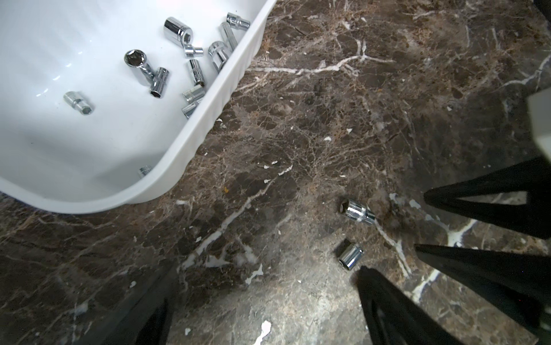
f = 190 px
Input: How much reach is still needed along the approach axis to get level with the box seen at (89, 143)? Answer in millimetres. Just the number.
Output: 95
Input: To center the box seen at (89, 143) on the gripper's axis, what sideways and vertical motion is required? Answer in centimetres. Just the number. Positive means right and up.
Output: (-15.5, 3.0)
